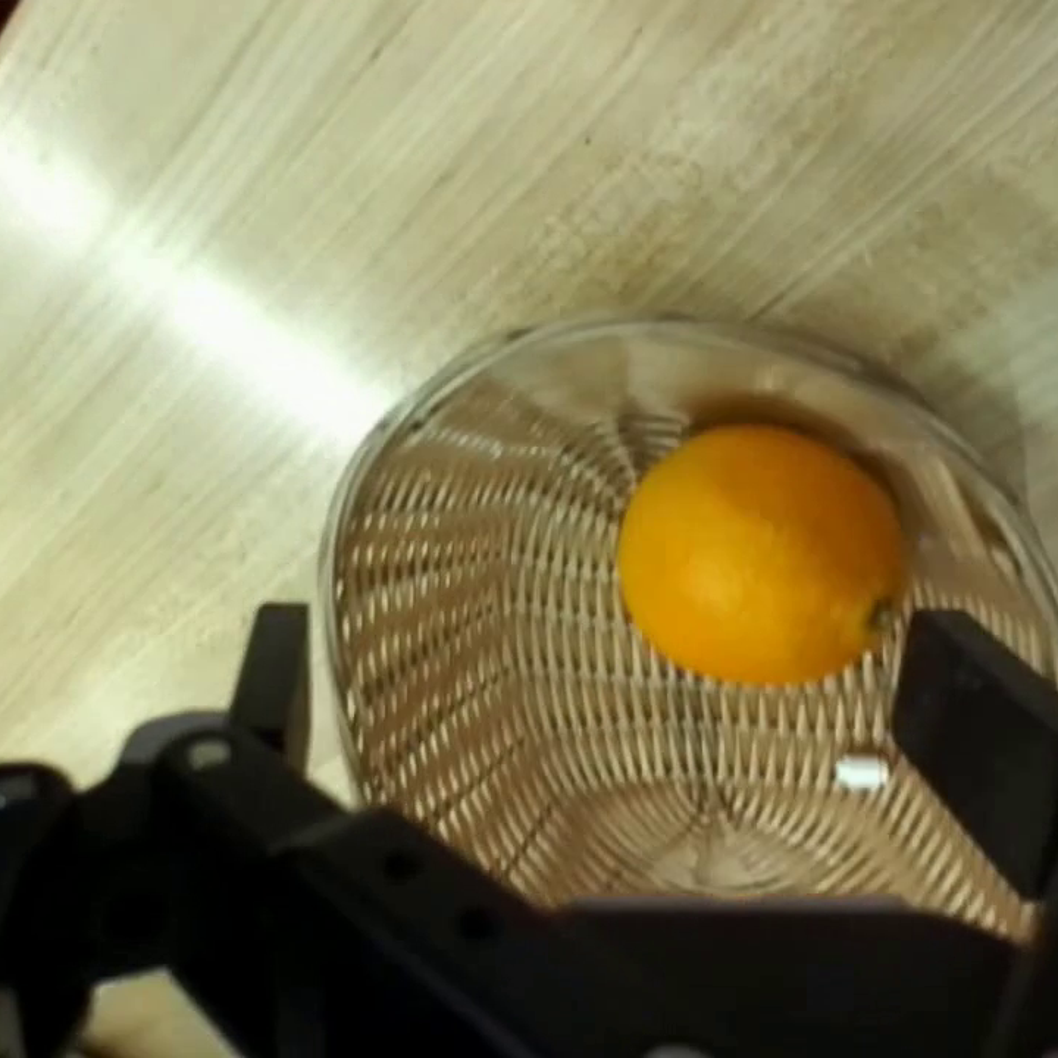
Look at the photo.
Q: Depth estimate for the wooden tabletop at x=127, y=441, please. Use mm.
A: approx. 319 mm
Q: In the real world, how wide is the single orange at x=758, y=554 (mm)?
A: approx. 56 mm
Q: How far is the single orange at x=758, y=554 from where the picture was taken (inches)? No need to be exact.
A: approx. 8 in
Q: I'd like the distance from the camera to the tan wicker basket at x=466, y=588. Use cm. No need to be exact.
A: approx. 27 cm
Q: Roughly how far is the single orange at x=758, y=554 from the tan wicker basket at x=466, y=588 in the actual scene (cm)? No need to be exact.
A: approx. 9 cm
